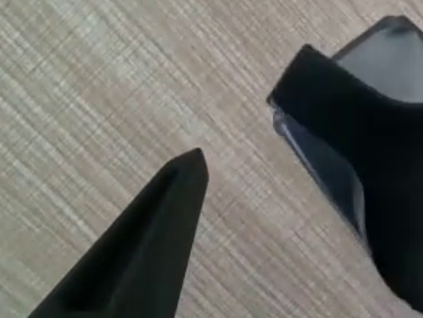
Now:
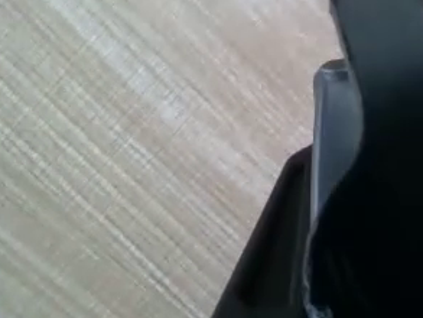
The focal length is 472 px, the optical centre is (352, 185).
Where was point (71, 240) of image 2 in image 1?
[10, 210]
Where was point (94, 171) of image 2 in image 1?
[37, 133]
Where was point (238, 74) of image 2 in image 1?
[208, 30]
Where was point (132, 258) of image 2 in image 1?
[80, 233]
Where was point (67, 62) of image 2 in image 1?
[2, 1]
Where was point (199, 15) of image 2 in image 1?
out of view
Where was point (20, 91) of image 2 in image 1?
out of view
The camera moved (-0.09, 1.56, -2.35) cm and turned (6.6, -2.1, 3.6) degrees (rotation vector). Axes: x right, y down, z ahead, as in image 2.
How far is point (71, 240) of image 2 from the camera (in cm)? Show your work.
Same point in image 1: (10, 210)
Lens distortion: small
Corrected for the turn = (10, 210) rotated by (-6.6, 2.1, -3.6) degrees = (35, 285)
Disparity in y = 285 - 240 = 45 px
Pixels from centre = 285 - 185 = 100 px
Depth = (focal length × move down - pixels from centre × move ahead) / disparity = (472 × 1.56 - 100 × (-2.35)) / 45 = (736.32 - (-235)) / 45 = 971.32 / 45 = 21.6 cm
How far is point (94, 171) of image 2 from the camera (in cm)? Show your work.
Same point in image 1: (37, 133)
Lens distortion: small
Corrected for the turn = (37, 133) rotated by (-6.6, 2.1, -3.6) degrees = (62, 207)
Disparity in y = 207 - 171 = 36 px
Pixels from centre = 207 - 185 = 22 px
Depth = (focal length × move down - pixels from centre × move ahead) / disparity = (472 × 1.56 - 22 × (-2.35)) / 36 = (736.32 - (-51.7)) / 36 = 788.02 / 36 = 21.9 cm
